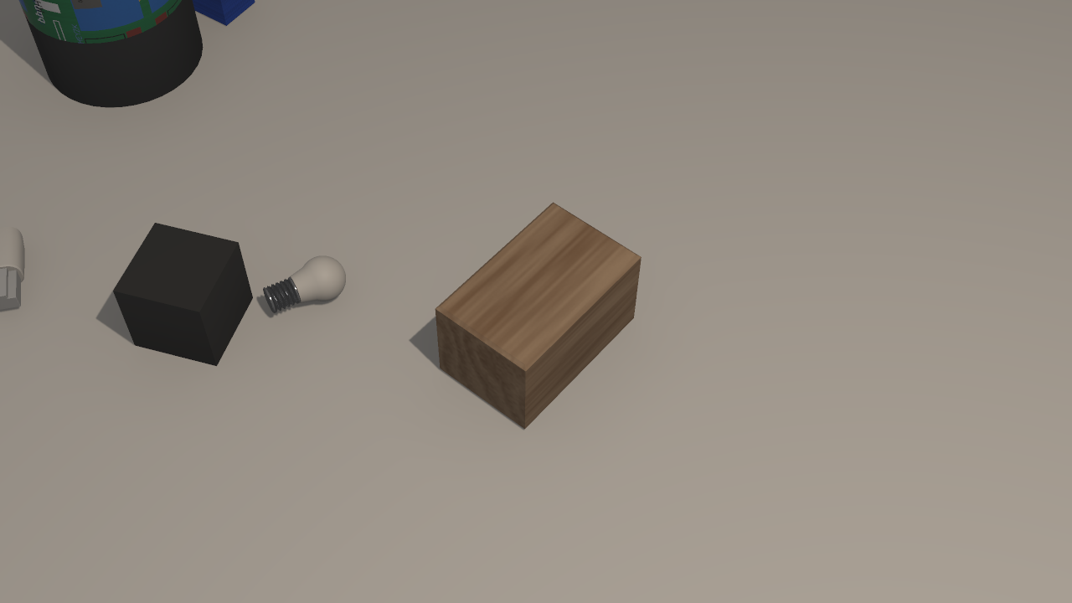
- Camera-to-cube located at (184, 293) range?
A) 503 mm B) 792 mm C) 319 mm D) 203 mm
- A)
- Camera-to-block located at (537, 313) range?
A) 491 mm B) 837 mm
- A)
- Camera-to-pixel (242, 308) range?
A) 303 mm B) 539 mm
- B)
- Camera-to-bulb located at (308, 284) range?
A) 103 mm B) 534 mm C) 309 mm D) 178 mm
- B)
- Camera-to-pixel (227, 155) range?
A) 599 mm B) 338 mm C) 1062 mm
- A)
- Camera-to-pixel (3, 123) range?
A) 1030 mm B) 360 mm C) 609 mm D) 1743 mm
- C)
